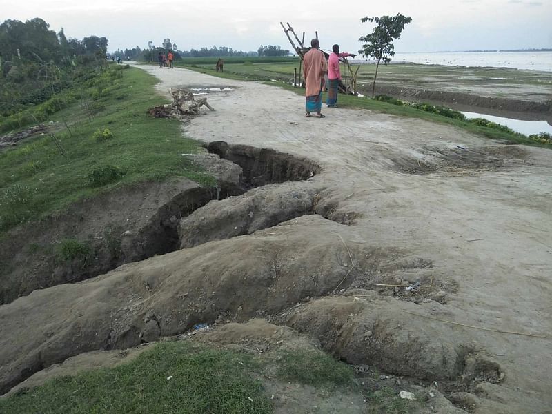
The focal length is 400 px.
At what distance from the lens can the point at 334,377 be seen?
9.20 ft

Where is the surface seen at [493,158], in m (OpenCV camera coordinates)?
(4.36, -0.97, 7.95)

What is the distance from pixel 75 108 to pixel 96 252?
15.0 metres

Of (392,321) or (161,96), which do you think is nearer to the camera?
(392,321)

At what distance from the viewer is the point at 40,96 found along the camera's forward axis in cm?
2584

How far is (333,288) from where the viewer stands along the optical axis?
401cm

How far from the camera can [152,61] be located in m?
60.5

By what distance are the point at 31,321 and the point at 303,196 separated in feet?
12.9

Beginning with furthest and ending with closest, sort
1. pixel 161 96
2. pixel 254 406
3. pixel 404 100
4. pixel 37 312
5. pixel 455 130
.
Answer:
1. pixel 404 100
2. pixel 161 96
3. pixel 455 130
4. pixel 37 312
5. pixel 254 406

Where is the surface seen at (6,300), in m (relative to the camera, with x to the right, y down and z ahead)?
(-3.96, 1.37, 5.83)

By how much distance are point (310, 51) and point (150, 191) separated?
6.55m

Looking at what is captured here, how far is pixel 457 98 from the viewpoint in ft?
77.4

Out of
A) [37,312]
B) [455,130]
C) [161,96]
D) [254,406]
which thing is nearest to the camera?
[254,406]

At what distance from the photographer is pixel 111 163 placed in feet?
25.7

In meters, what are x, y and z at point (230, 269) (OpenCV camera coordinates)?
(-0.50, 0.68, 4.30)

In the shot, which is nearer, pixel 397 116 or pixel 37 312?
pixel 37 312

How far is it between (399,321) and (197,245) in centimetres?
312

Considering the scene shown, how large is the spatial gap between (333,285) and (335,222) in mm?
1341

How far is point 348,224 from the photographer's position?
5188mm

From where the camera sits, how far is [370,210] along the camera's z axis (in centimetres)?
539

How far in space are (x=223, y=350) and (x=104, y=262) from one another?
12.3 feet

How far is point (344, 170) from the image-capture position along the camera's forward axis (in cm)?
698

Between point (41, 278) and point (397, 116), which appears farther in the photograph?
point (397, 116)
